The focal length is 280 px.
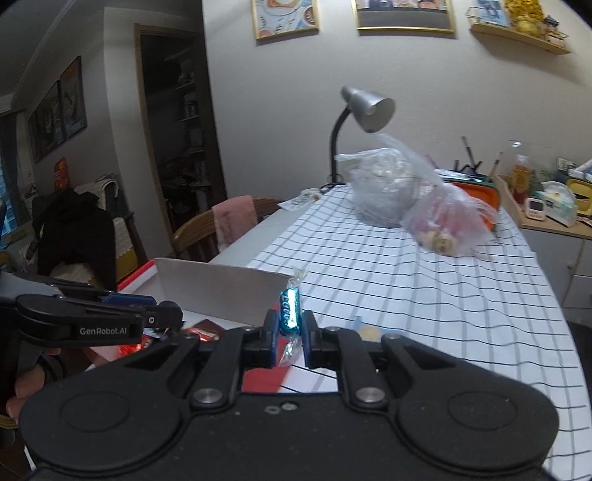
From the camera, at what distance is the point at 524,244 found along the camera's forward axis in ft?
1.765

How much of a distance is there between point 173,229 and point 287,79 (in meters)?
2.523

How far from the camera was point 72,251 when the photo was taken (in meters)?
1.284

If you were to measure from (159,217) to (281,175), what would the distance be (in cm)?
139.5

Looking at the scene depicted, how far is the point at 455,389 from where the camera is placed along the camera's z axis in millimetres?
52

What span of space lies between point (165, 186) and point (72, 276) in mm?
2192

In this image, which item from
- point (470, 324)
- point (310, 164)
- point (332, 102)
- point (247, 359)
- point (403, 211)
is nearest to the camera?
point (247, 359)

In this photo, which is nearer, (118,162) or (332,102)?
(332,102)

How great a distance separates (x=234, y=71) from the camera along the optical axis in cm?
108.0

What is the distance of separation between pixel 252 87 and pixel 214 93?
0.226 m

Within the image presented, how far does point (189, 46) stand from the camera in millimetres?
2223

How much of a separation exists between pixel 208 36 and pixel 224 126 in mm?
510

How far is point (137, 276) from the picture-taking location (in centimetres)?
42.1

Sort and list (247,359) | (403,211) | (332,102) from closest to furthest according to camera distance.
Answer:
1. (247,359)
2. (403,211)
3. (332,102)

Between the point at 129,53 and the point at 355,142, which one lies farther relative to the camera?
the point at 129,53

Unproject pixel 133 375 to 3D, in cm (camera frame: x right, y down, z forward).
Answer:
(-4.1, 3.2, 5.7)

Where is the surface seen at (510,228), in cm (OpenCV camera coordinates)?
(64.1, -6.9, 61.8)

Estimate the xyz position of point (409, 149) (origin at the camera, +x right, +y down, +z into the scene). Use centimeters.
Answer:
(25.7, -22.2, 53.1)

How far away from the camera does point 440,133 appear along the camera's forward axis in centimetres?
86.8

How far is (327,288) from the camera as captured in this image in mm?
515

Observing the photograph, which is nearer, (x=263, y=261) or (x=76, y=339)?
(x=76, y=339)

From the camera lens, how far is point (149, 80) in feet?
8.083

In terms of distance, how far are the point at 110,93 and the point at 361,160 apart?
75.71 inches
